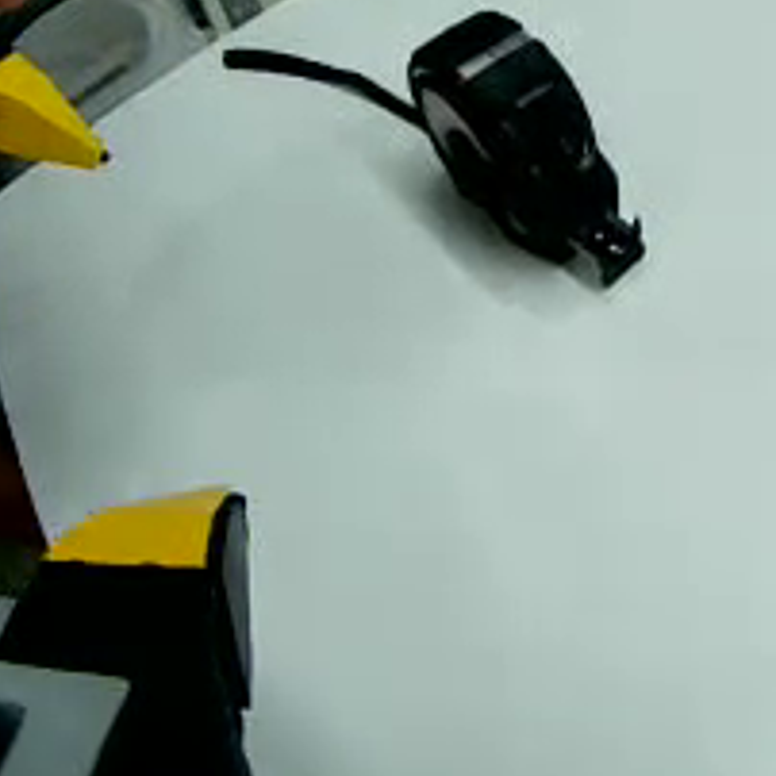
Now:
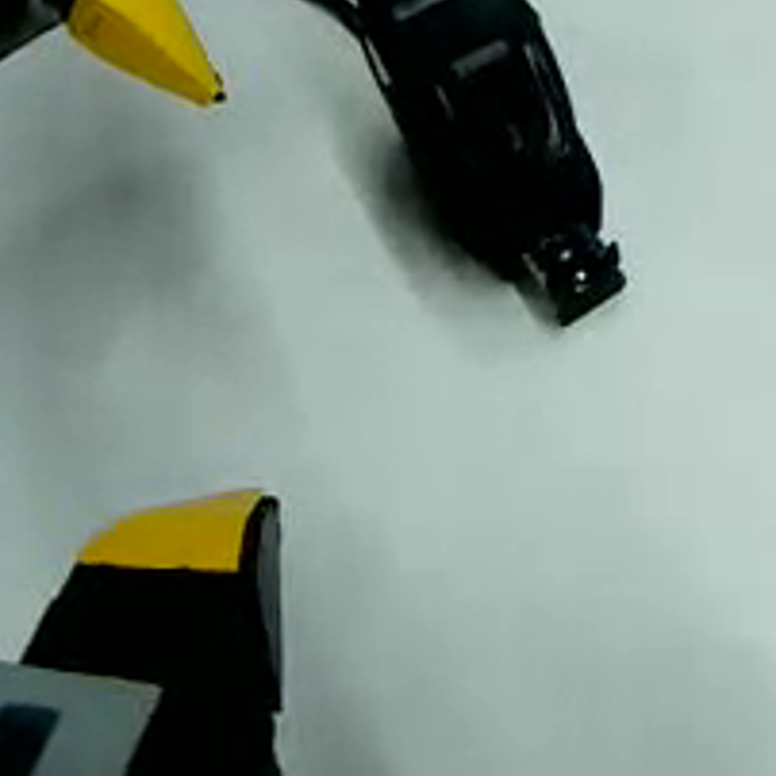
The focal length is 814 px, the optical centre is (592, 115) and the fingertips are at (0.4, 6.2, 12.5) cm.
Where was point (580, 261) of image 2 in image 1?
[611, 237]
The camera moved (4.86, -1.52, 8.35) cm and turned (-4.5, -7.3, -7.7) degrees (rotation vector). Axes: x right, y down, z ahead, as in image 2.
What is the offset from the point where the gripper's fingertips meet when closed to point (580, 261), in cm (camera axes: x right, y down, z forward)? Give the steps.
In image 1: (611, 237)
Lens distortion: small
Without the rotation = (611, 237) rotated by (4.5, 7.3, 7.7) degrees = (702, 182)
Parallax in x = 702 − 580 = 122 px
Pixels from centre = 702 − 592 = 110 px
Depth = (focal length × move right − pixels from centre × move ahead) ÷ parallax = (814 × 4.86 − 110 × 8.35) ÷ 122 = (3956.04 − 918.5) ÷ 122 = 3037.54 ÷ 122 = 24.9 cm
Right of the camera = (x − centre x) × depth ÷ focal length = (580 − 592) × 24.9 ÷ 814 = -0.4 cm
Down from the camera = (y − centre y) × depth ÷ focal length = (261 − 115) × 24.9 ÷ 814 = 4.5 cm
Offset = (right, down, depth) − fingertips = (-0.4, 4.5, 24.9) − (0.4, 6.2, 12.5) = (-0.8, -1.7, 12.4) cm
Between the fingers? no
